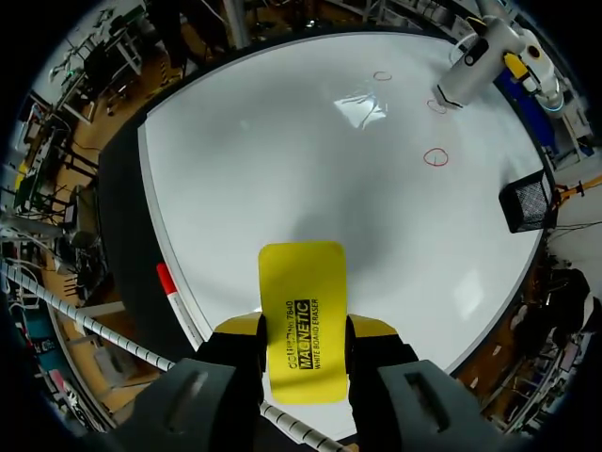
Query: Measure how far pixel x=321, y=265 and pixel x=404, y=293 are from each other.
a. 0.076 metres b. 0.137 metres
Result: b. 0.137 metres
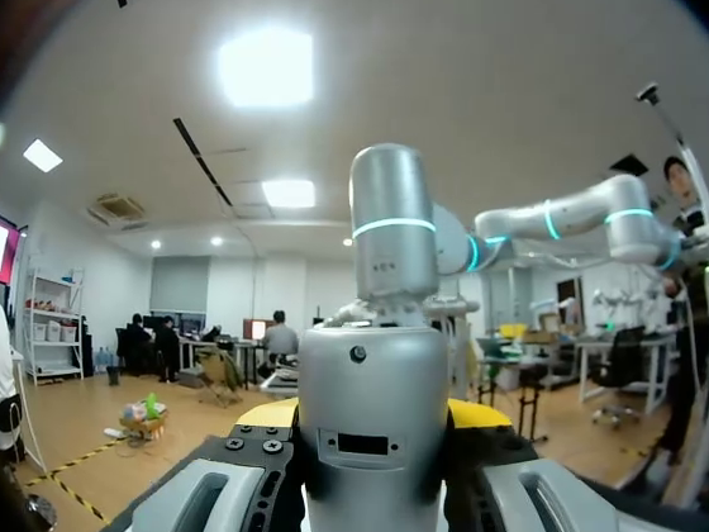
Query: Measure how far pixel x=560, y=174 and pixel x=172, y=221 are from each other.
a. 1.437 metres b. 2.764 metres c. 5.319 metres
Result: c. 5.319 metres
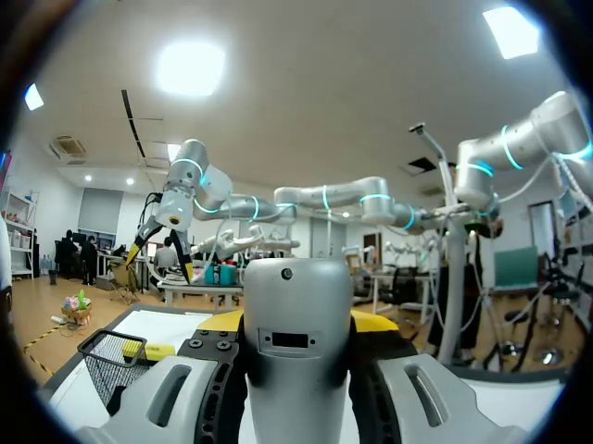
Query: Measure how far pixel x=384, y=82 and pixel x=428, y=106 are from each other.
a. 0.642 metres b. 0.338 metres c. 0.178 metres d. 1.221 metres
Result: a. 0.642 metres
